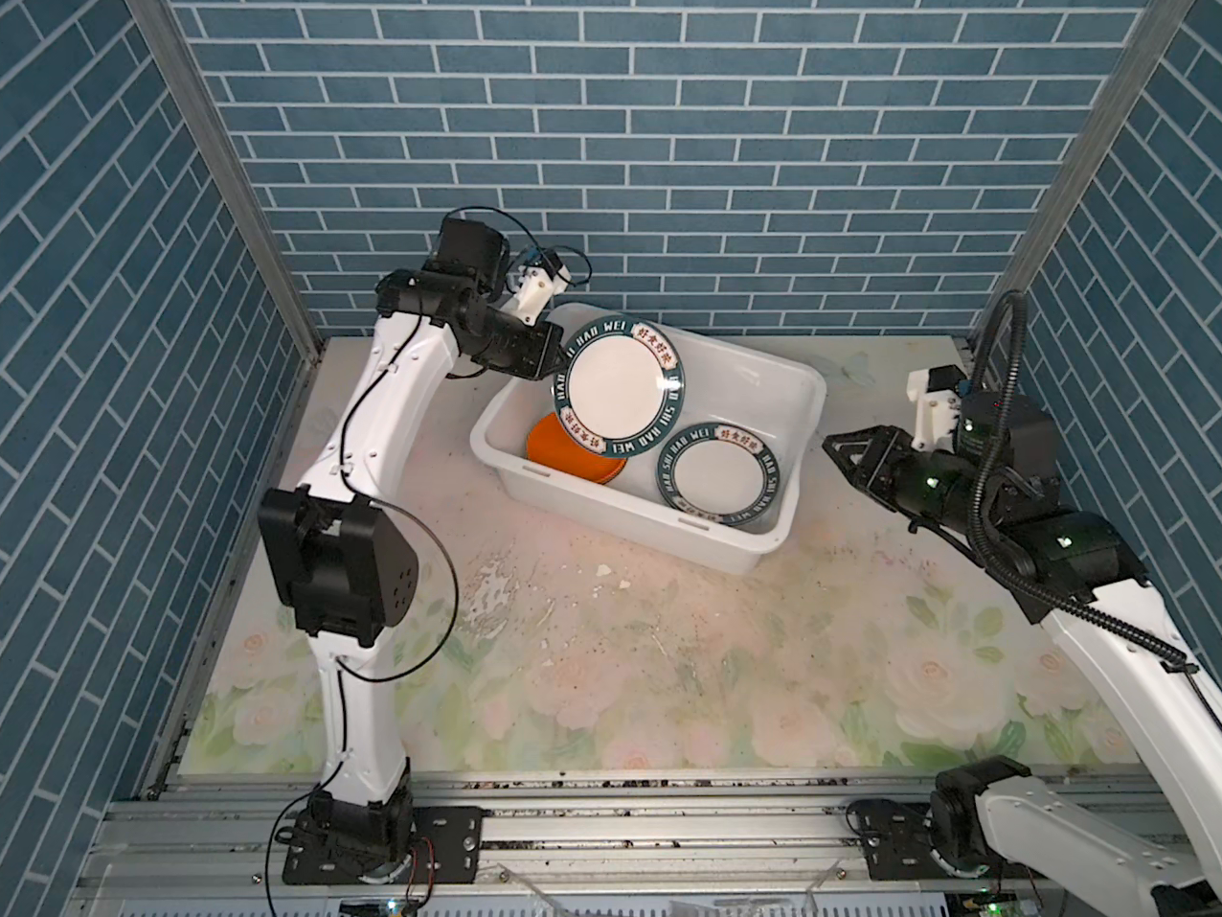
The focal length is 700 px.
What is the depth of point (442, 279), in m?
0.634
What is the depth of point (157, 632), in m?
0.855
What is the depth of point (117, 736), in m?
0.786
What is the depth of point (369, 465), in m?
0.535
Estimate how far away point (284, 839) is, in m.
0.739
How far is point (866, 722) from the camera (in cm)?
83.7
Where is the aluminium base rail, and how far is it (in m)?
(551, 837), 0.765 m
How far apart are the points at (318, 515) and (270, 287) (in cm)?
74.3
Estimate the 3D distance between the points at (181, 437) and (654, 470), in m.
0.635
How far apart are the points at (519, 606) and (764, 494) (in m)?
0.376
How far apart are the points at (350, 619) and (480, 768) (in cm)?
35.9
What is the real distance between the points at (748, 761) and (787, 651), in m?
0.143
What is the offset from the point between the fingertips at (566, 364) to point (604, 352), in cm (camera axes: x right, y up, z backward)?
4.7, 1.6, -1.2
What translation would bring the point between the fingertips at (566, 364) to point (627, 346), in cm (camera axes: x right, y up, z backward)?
7.6, 2.5, -3.5
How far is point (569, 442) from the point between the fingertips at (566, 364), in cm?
9.6
